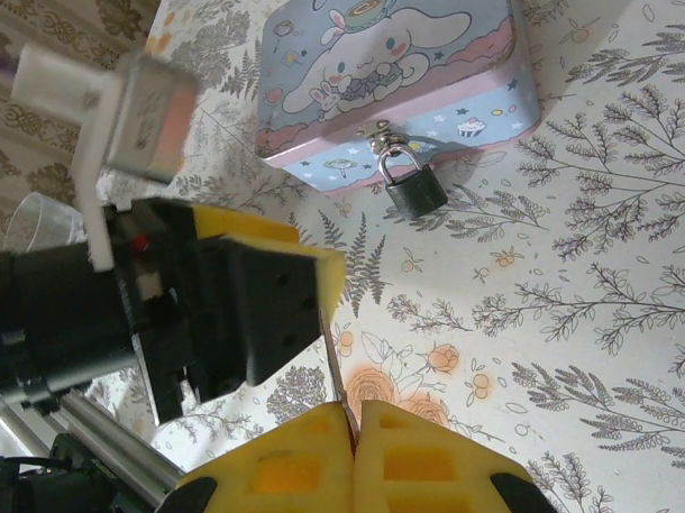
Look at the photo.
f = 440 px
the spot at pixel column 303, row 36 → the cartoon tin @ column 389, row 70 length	87 mm
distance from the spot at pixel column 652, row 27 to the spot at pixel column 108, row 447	552 mm
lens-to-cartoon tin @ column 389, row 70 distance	249 mm
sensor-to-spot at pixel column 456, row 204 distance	287 mm
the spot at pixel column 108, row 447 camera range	432 mm
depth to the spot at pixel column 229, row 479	63 mm
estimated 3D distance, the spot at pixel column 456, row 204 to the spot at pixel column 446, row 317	74 mm
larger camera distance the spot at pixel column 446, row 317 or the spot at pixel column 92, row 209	the spot at pixel column 446, row 317
